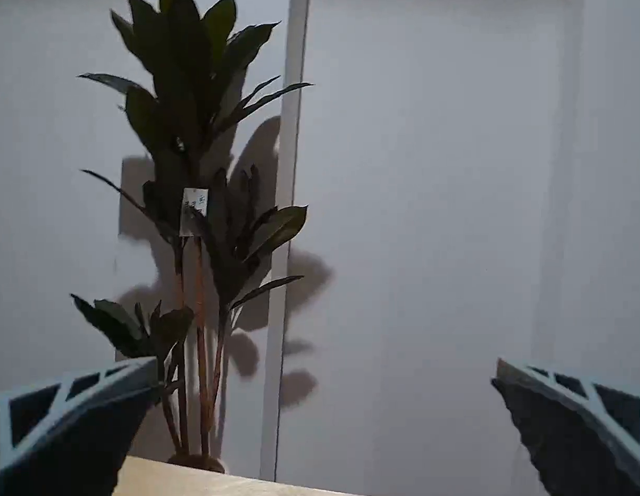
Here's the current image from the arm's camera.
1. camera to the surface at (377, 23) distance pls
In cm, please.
approx. 151.2 cm
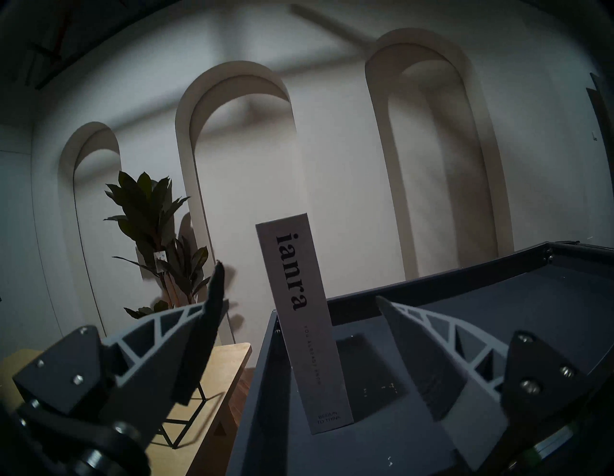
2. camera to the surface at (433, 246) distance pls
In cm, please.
approx. 158.8 cm
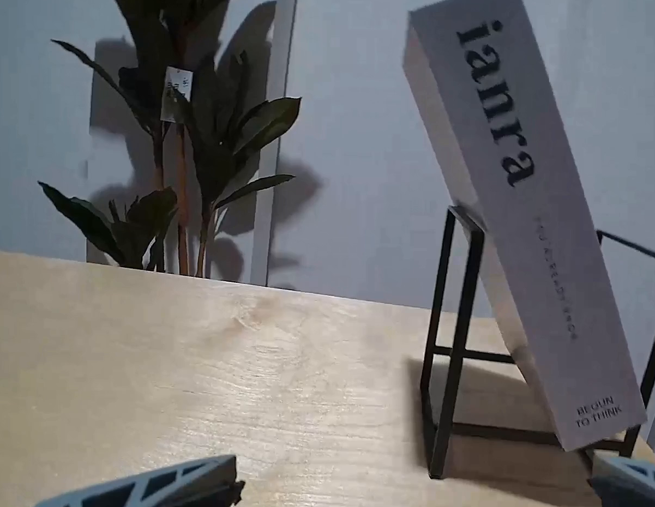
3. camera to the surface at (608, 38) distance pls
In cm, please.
approx. 130.6 cm
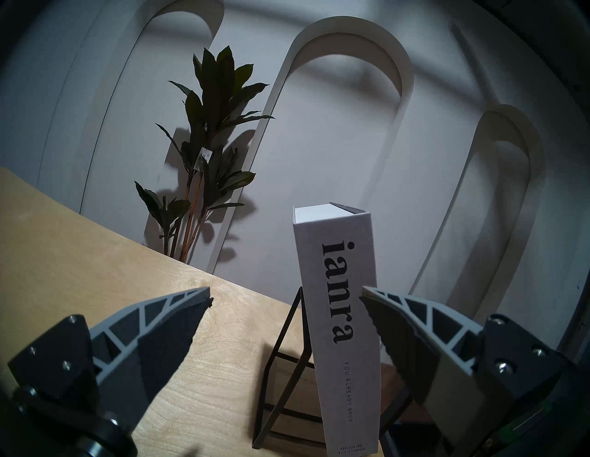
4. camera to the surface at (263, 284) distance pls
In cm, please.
approx. 163.7 cm
